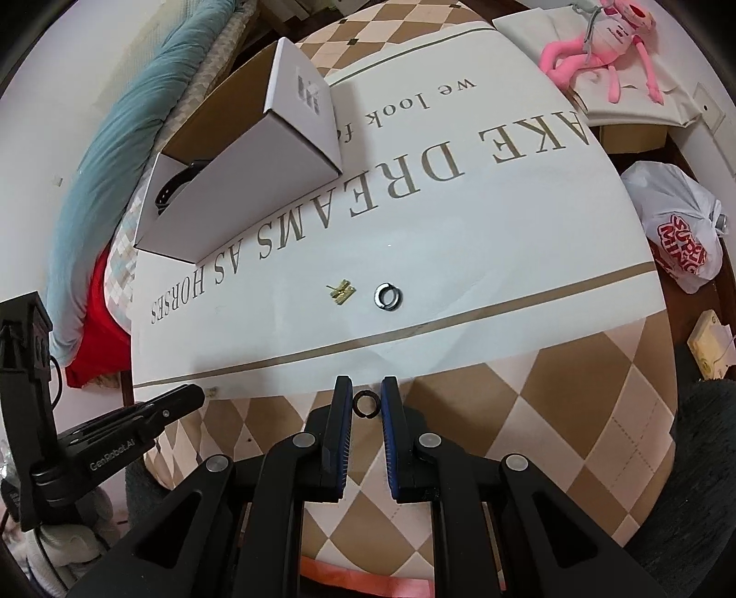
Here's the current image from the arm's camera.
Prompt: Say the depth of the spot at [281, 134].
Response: 0.123 metres

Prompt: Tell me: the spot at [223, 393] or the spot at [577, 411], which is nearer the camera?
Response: the spot at [577, 411]

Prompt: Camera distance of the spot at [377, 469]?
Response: 0.134 metres

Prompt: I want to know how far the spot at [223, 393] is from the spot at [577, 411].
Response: 0.231 metres

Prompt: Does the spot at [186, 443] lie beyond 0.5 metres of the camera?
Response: no

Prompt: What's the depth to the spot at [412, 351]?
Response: 0.135 metres

